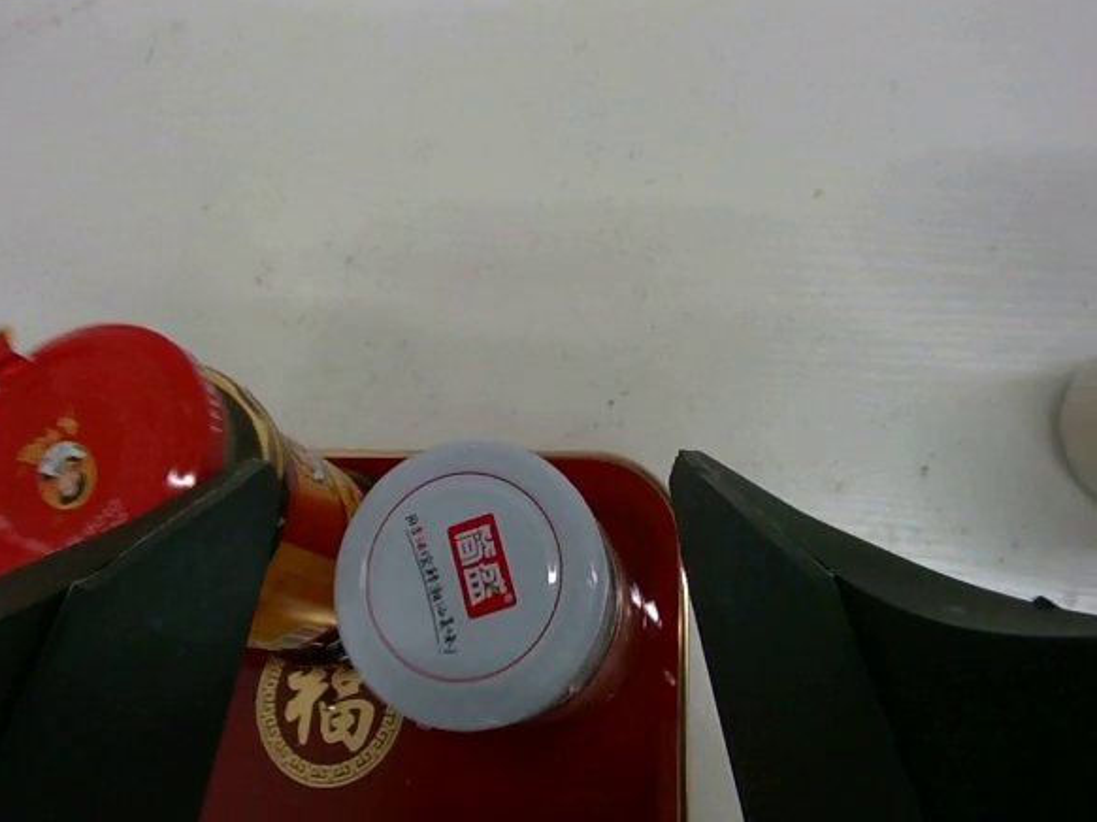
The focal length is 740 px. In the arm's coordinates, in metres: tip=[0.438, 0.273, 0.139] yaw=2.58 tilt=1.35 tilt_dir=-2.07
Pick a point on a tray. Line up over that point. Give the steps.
Tray: at (311, 747)
Spot straight below the gripper: (494, 496)
Offset right in the image: about -0.090 m
Offset up in the image: about -0.049 m
Image right, in the arm's axes = (cos(yaw), sin(yaw)) = (cos(2.58), sin(2.58)) = (-0.846, 0.533)
Image up, in the arm's axes = (-sin(yaw), cos(yaw)) = (-0.533, -0.846)
Move = offset right * image right + offset up * image up = -0.090 * (-0.846, 0.533) + (-0.049) * (-0.533, -0.846) = (0.102, -0.007) m
Goal = tip + move = (0.438, 0.273) + (0.102, -0.007) = (0.540, 0.266) m
Length of the move = sqrt(0.102^2 + (-0.007)^2) = 0.102 m
Already lined up (within 0.02 m)? 0.102 >= 0.02, so no
